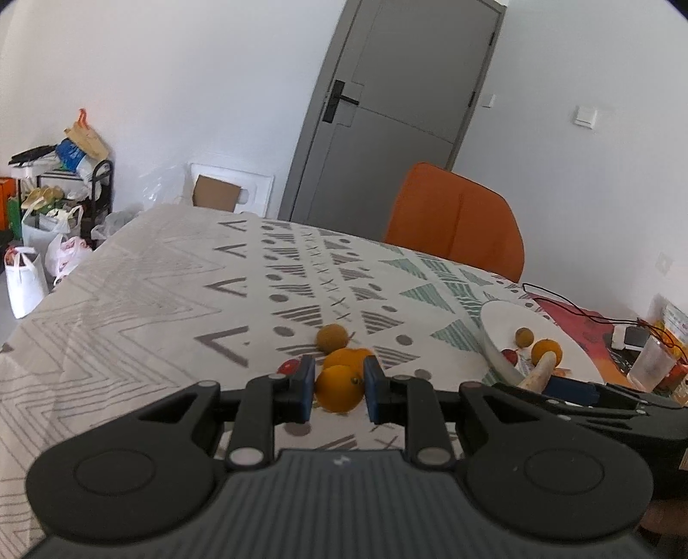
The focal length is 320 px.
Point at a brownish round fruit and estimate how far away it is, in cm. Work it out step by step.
Pixel: (333, 336)
Edges: (316, 344), (346, 331)
Span in pixels = √((346 - 316)² + (344 - 331)²) = 33 px
Physical span ≈ 2.8 cm
Distance from the camera = focal length × physical span / span in pixels = 320 × 2.8 / 33 = 27.2 cm
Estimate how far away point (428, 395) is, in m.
0.090
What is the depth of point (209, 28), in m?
1.085
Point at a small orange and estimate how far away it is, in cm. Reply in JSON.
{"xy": [340, 391], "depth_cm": 12.9}
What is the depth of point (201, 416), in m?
0.074
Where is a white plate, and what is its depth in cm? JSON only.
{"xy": [500, 317], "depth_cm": 38.4}
